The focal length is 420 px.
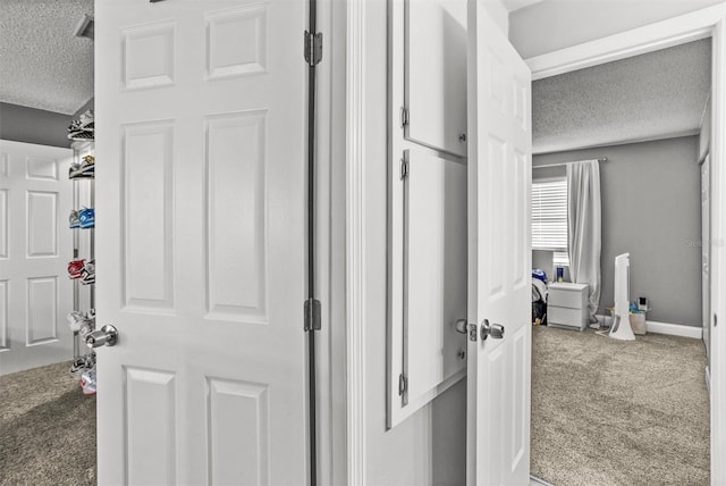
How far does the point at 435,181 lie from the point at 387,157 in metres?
0.25

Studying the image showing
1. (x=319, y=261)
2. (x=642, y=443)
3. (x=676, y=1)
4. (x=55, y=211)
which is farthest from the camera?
(x=55, y=211)

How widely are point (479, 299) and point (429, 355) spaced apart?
0.85 feet

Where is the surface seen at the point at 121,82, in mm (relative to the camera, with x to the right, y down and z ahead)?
(-772, -514, 1333)

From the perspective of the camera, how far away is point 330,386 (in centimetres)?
114

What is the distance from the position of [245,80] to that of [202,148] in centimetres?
24

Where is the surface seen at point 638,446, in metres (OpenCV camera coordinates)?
(1.54, 1.14, 2.32)

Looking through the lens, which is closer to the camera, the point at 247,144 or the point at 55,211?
the point at 247,144

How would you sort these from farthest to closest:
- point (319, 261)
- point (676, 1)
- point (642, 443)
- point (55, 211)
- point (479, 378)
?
point (55, 211) → point (642, 443) → point (676, 1) → point (479, 378) → point (319, 261)

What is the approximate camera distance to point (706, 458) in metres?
2.19

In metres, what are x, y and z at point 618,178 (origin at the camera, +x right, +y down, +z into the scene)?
(3.18, -0.80, 5.17)

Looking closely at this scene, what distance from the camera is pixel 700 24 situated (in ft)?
5.15

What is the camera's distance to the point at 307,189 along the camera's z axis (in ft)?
3.76

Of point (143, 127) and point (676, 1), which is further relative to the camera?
point (676, 1)

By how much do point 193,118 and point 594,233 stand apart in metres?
5.28

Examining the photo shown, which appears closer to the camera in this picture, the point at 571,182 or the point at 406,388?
the point at 406,388

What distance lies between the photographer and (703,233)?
4.27m

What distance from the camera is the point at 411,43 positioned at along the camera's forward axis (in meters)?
1.27

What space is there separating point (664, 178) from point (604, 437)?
146 inches

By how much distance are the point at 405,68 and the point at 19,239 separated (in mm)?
3820

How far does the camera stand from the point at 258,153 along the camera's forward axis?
3.85 feet

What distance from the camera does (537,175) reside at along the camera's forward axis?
5895 millimetres

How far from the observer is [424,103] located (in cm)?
135
